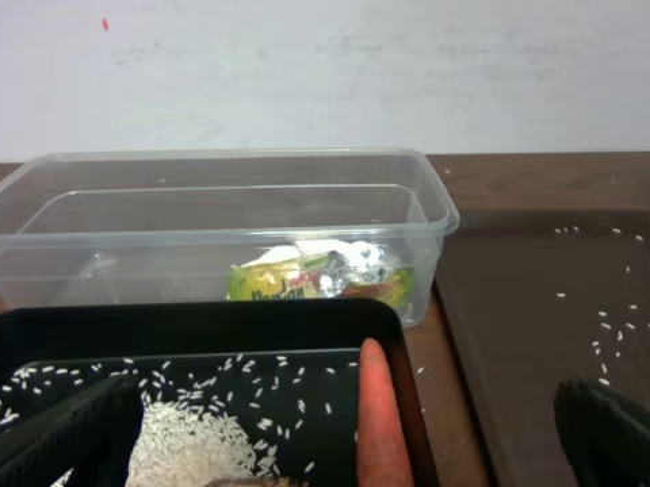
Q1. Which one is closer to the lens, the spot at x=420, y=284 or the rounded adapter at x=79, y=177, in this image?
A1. Not found

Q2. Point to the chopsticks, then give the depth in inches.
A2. Not in frame

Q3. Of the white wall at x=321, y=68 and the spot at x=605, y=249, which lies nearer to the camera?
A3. spot at x=605, y=249

